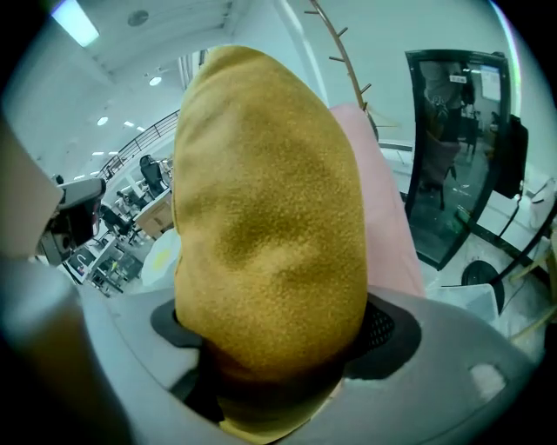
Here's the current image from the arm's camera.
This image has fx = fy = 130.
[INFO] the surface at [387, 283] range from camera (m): 0.18
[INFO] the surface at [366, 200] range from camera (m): 0.26
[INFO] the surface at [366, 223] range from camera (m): 0.25
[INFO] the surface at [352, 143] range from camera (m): 0.28
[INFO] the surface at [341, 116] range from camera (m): 0.30
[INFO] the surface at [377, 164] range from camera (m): 0.24
